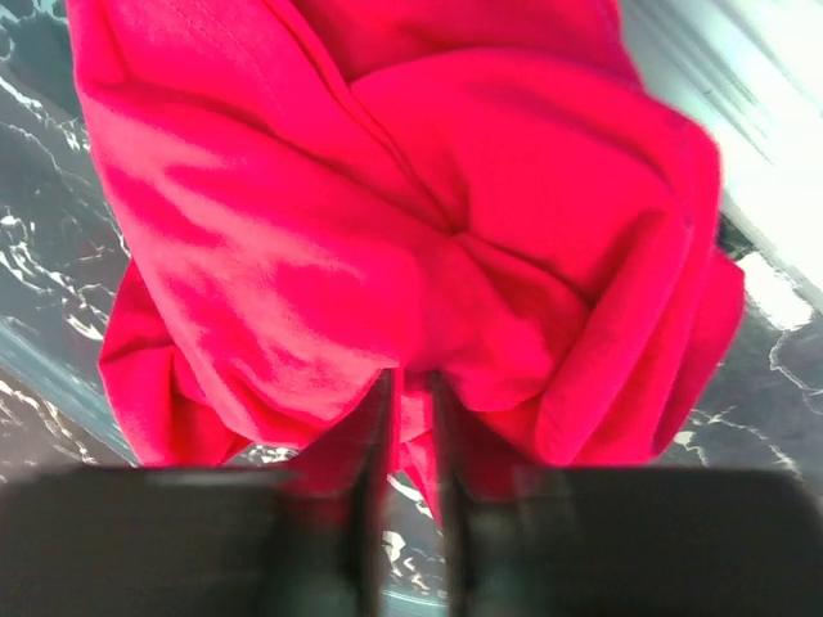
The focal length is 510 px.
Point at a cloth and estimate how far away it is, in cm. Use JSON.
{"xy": [358, 187], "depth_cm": 14.3}
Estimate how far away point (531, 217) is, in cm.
13.2
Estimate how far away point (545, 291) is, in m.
0.141
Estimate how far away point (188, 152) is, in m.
0.144
